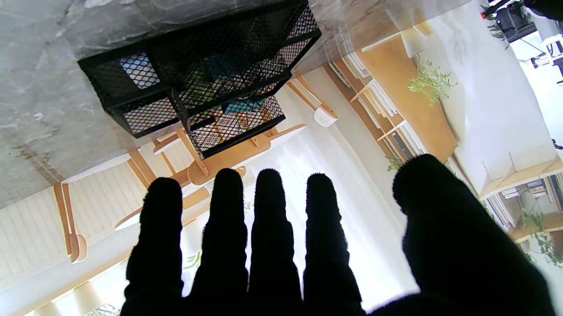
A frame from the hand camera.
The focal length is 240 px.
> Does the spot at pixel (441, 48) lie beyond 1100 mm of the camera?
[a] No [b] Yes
a
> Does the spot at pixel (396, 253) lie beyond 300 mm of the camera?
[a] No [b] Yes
b
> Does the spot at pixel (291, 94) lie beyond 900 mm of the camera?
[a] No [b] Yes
a
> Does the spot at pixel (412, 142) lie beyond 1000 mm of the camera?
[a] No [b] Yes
a
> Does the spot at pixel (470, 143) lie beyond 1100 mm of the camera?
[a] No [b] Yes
a
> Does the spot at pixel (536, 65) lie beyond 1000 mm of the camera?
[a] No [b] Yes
b
